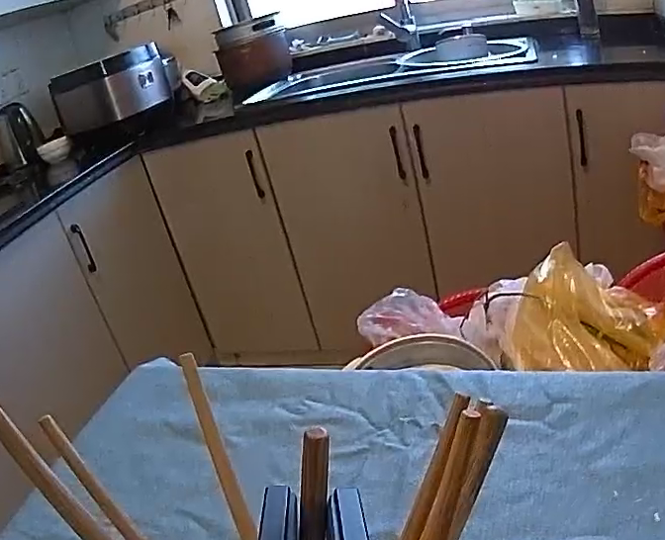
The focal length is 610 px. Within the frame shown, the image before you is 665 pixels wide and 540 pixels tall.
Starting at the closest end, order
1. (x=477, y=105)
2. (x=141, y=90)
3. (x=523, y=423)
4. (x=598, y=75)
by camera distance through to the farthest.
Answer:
1. (x=523, y=423)
2. (x=598, y=75)
3. (x=477, y=105)
4. (x=141, y=90)

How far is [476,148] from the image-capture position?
51.98 inches

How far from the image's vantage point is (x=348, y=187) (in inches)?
57.68

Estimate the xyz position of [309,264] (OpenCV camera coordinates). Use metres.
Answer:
(-0.061, -0.014, 1.611)

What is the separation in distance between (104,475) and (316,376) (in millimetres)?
205

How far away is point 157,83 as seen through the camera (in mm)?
1605

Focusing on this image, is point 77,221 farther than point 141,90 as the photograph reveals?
No

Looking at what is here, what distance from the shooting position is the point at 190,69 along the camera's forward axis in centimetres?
199.2

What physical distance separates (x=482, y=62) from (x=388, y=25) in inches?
16.37

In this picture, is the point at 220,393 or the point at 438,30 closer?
the point at 220,393

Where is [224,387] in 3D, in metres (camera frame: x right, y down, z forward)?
(-0.100, 0.107, 0.547)

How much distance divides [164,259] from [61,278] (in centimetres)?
41.5

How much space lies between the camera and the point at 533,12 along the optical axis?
163.2 cm

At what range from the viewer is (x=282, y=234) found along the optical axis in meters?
1.592

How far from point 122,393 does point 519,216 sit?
1.051 metres

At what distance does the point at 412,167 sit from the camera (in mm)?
1392

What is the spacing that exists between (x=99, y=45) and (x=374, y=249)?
1.336 m

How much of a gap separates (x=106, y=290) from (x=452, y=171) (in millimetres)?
874

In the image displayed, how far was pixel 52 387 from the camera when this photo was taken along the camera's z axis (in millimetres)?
1232

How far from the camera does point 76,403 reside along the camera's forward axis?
1.294m

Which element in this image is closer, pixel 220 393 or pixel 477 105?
pixel 220 393

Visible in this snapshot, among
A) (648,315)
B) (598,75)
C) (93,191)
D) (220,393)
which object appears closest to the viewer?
(220,393)

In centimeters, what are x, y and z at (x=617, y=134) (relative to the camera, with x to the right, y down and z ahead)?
(61.5, -30.8, 119.5)
